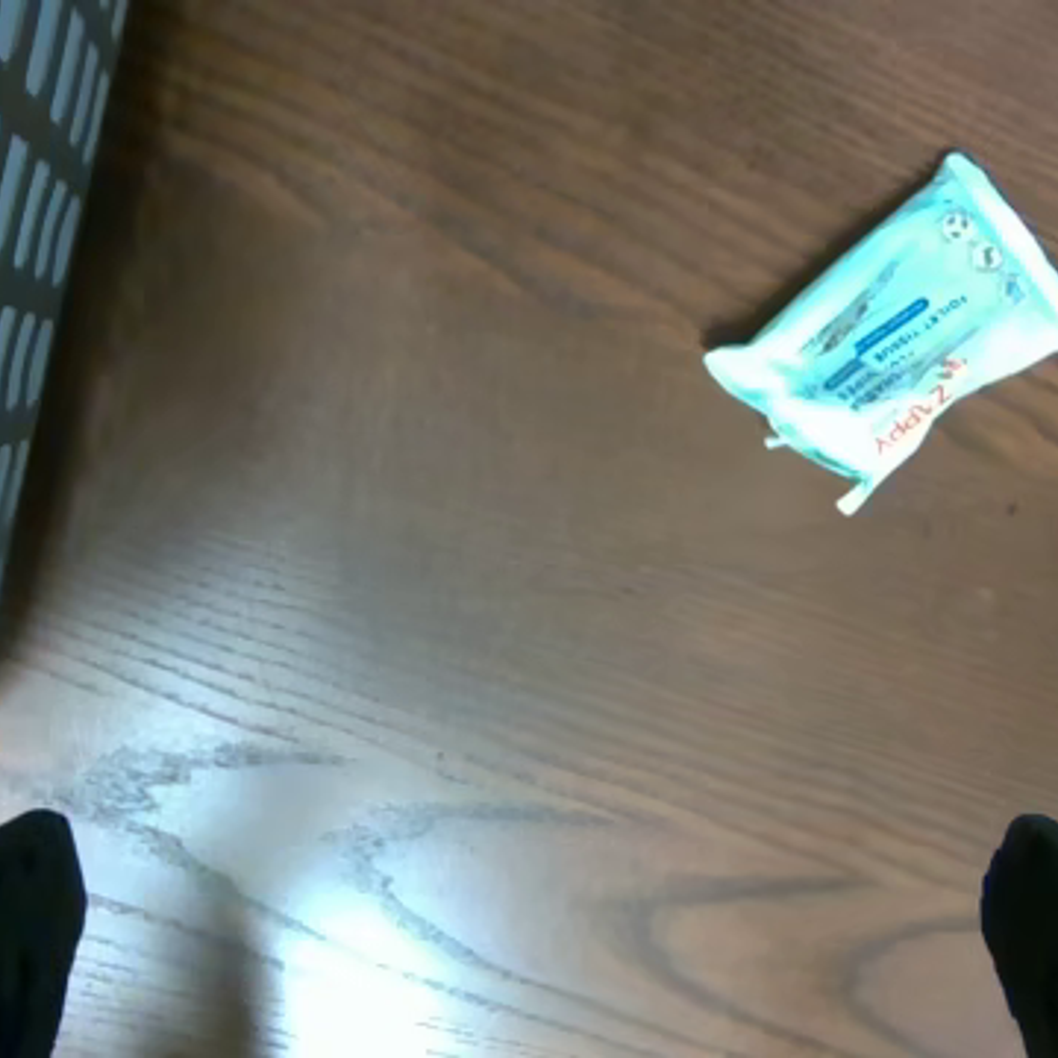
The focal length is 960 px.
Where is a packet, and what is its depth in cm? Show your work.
Location: (941, 307)
Edges: (779, 446), (1033, 236)
Size in the image = sqrt((1033 - 779)^2 + (446 - 236)^2) = 330 px
Physical size: about 12.6 cm
Depth = focal length * physical size / size in the image = 960 * 12.6 / 330 = 36.7 cm
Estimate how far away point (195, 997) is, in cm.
35.6
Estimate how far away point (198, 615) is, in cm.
34.0
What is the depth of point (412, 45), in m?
0.33
